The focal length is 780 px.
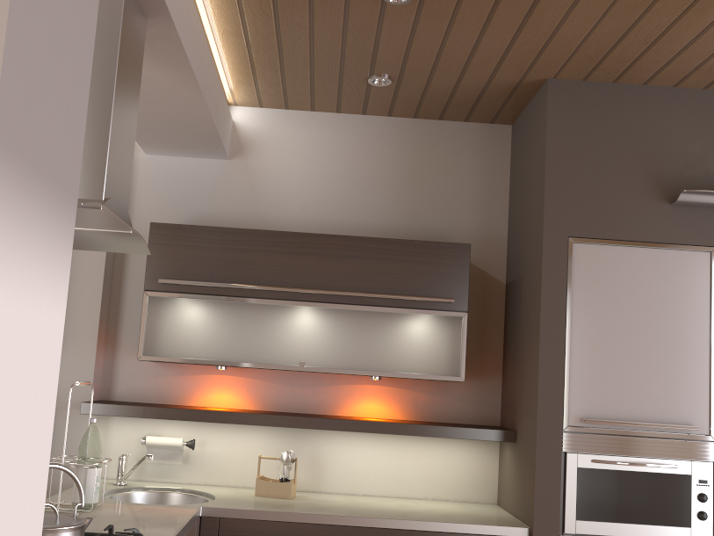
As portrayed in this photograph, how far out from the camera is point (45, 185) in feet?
4.34

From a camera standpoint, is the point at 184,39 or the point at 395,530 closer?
the point at 184,39

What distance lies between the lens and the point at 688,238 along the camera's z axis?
125 inches

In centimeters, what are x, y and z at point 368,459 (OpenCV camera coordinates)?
(5, 88, 357)

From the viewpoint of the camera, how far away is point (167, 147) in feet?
11.7

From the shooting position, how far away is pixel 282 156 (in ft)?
12.3

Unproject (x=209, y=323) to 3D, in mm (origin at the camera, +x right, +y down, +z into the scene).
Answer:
(-632, 239, 3309)

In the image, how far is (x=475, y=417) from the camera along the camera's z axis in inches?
142

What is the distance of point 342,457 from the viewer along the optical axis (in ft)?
11.7

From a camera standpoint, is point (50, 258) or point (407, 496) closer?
point (50, 258)

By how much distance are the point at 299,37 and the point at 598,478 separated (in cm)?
204

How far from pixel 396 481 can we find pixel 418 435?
39 cm

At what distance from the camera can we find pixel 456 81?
331 centimetres

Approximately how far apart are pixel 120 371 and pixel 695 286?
8.23 ft

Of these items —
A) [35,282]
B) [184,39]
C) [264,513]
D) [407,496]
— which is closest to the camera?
[35,282]

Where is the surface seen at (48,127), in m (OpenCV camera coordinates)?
(-0.53, -0.24, 1.32)

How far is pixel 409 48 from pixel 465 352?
50.2 inches

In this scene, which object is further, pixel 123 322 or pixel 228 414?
pixel 123 322

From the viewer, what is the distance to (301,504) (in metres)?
3.17

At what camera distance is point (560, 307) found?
3099 millimetres

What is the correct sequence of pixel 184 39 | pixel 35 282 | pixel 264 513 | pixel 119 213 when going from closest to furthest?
1. pixel 35 282
2. pixel 119 213
3. pixel 184 39
4. pixel 264 513

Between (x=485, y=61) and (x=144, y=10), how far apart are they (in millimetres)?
1416

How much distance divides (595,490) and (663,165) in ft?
4.34
